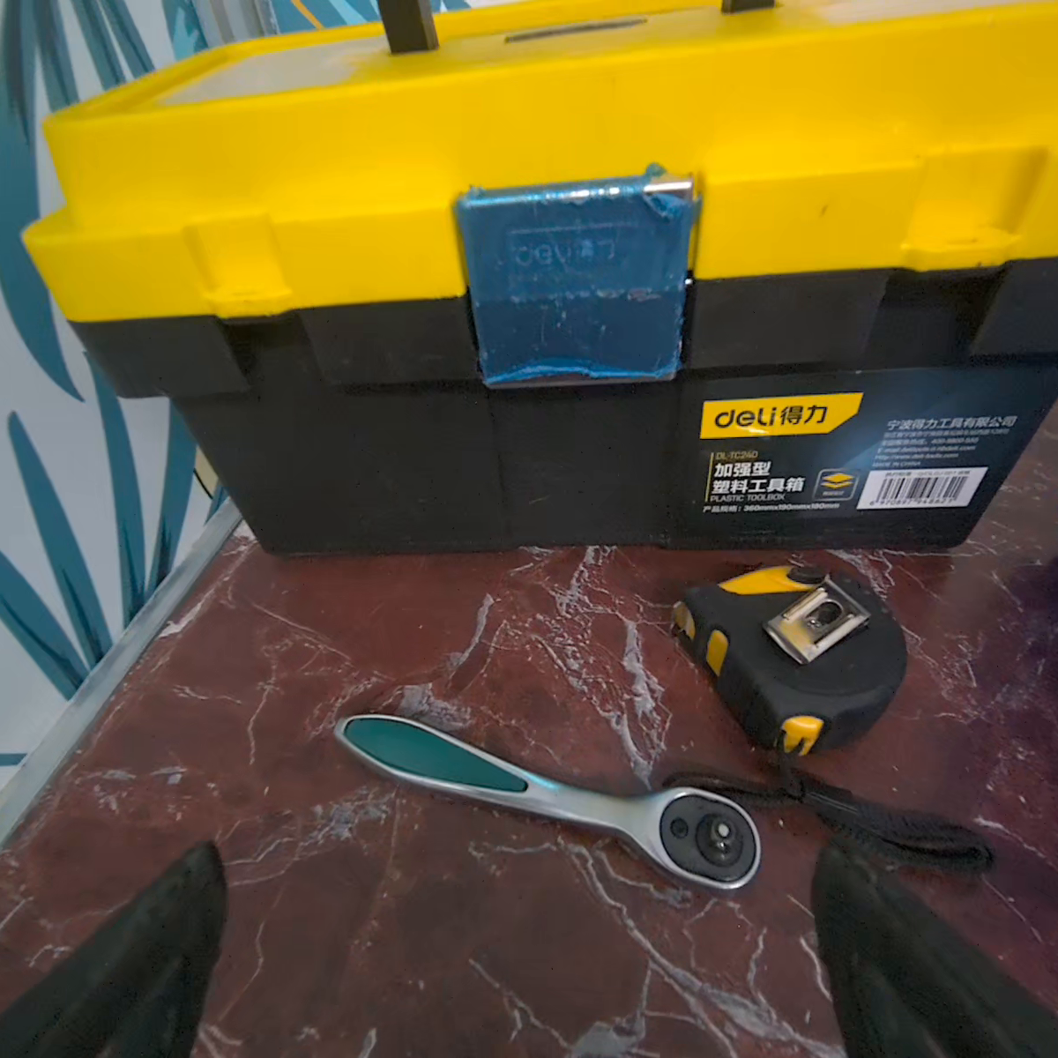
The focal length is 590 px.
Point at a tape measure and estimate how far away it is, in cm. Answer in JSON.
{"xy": [790, 659], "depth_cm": 20.0}
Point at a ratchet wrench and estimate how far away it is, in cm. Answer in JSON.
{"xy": [552, 796], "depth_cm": 20.3}
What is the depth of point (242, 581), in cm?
29.6
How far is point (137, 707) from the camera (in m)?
0.254
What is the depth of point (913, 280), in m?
0.170
